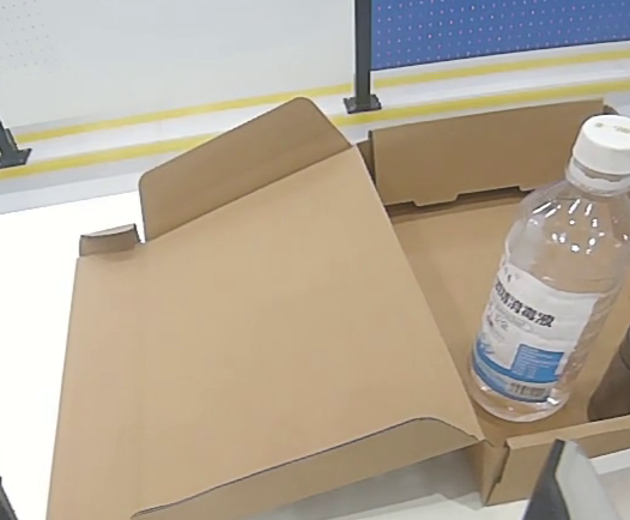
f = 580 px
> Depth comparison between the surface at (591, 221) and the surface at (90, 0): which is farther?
the surface at (90, 0)
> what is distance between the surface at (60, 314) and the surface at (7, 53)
2184 millimetres
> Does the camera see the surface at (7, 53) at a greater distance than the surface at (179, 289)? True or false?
true
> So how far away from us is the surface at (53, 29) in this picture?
2258 millimetres
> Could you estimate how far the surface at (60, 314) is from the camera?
481 millimetres
